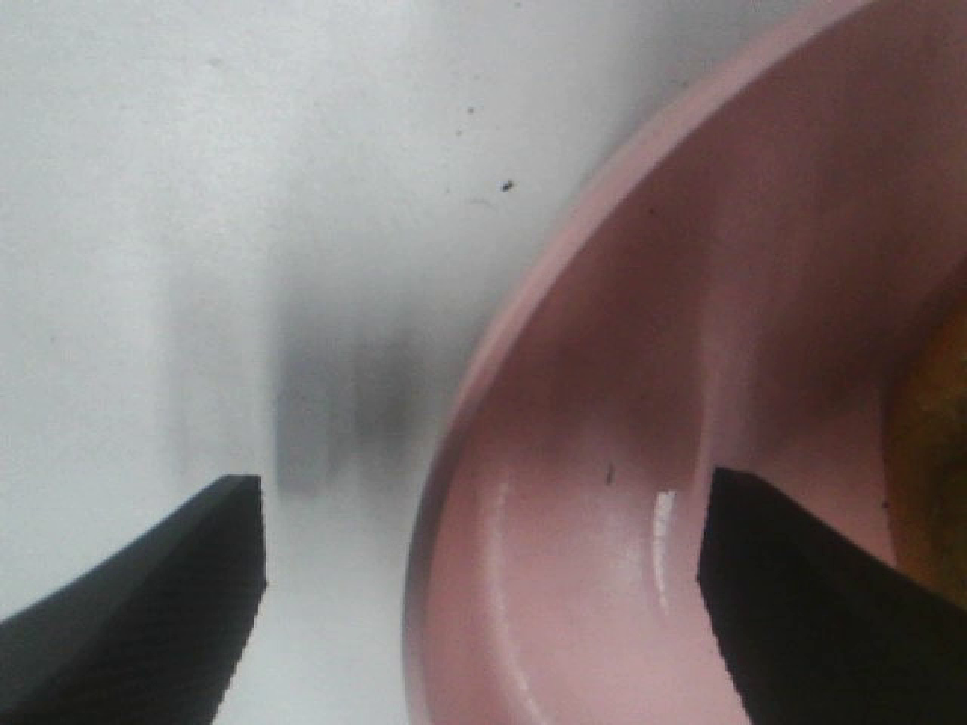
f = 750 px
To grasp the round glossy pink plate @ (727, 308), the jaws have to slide right.
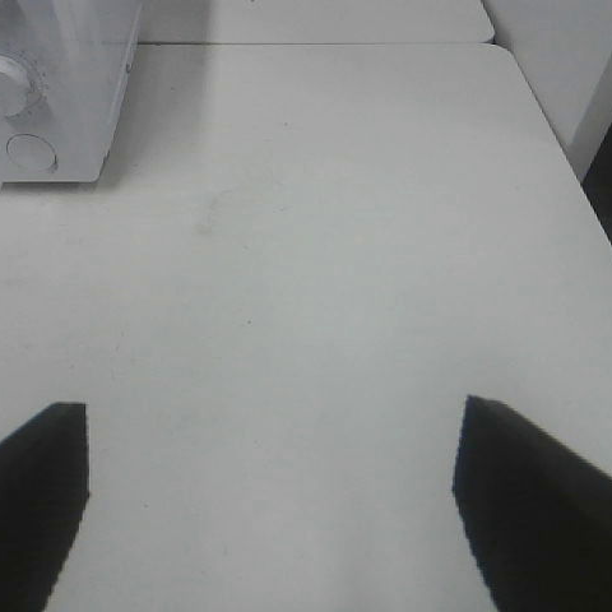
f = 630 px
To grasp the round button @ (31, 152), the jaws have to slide left.
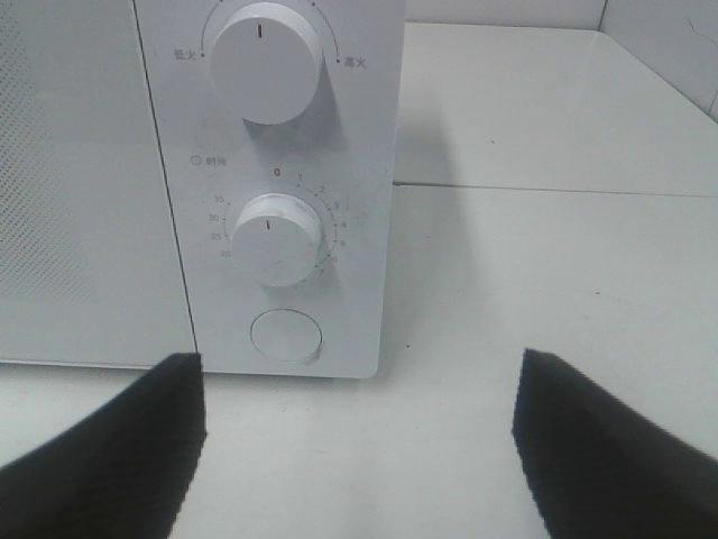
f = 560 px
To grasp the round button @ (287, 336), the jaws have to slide left.
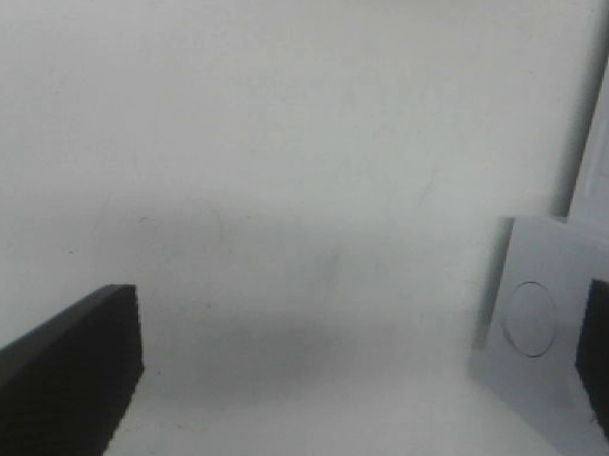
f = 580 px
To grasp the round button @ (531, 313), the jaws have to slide right.
